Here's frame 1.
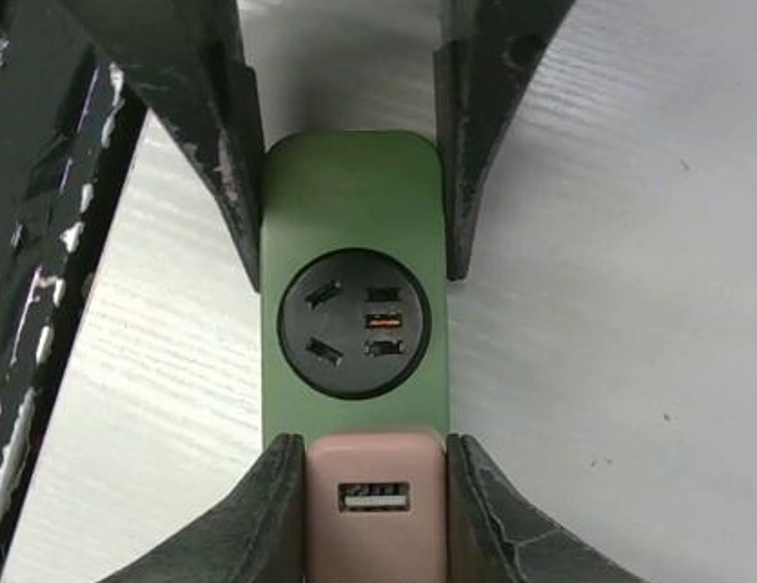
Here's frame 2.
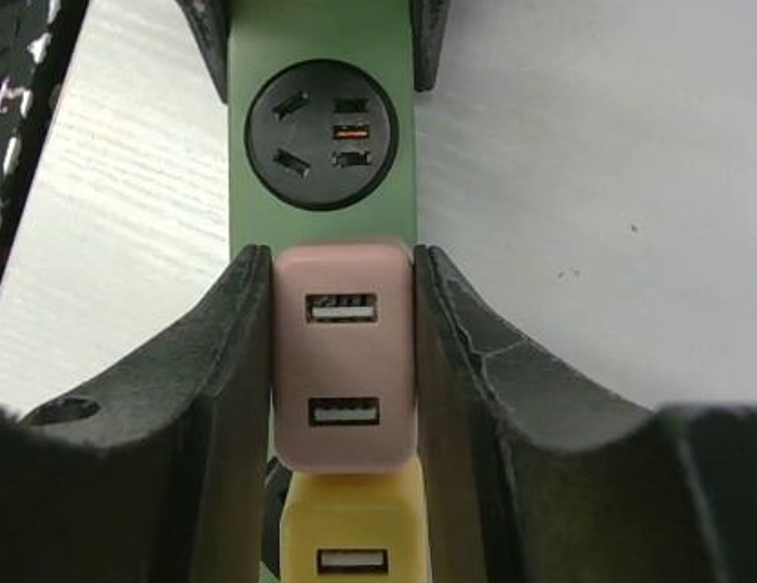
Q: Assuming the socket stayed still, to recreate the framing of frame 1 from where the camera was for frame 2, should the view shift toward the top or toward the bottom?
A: toward the top
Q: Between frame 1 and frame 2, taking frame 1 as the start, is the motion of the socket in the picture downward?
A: no
